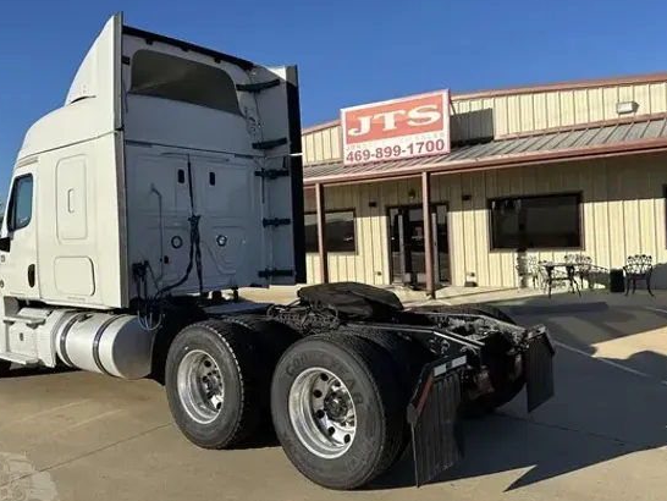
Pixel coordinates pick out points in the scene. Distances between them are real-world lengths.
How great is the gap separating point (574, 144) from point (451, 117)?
382cm

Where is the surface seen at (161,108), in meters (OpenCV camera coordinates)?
(-1.72, -1.43, 6.48)

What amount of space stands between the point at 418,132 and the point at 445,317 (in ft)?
35.1

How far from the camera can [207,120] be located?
691cm

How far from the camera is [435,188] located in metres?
16.6

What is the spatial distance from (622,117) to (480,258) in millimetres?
4454

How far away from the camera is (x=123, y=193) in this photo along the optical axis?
5.84 meters

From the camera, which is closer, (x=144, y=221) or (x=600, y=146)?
(x=144, y=221)

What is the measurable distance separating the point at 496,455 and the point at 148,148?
4.19m

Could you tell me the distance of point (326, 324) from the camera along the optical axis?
5.18 metres

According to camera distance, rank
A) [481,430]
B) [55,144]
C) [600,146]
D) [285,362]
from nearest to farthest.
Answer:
1. [285,362]
2. [481,430]
3. [55,144]
4. [600,146]

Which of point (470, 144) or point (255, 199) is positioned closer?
point (255, 199)

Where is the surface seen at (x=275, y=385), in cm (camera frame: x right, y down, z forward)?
(-41, 95, 463)

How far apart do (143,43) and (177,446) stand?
3.72 metres

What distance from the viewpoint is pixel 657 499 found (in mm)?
4010

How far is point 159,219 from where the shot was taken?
646 cm

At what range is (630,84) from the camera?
14.1m

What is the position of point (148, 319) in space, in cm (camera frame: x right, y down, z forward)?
(-174, 65, 612)

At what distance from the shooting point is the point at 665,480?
14.1 ft

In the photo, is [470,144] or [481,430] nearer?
[481,430]

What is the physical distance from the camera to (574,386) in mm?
6717

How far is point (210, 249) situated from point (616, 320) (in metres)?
6.77

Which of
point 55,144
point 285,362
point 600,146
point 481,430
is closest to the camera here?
point 285,362
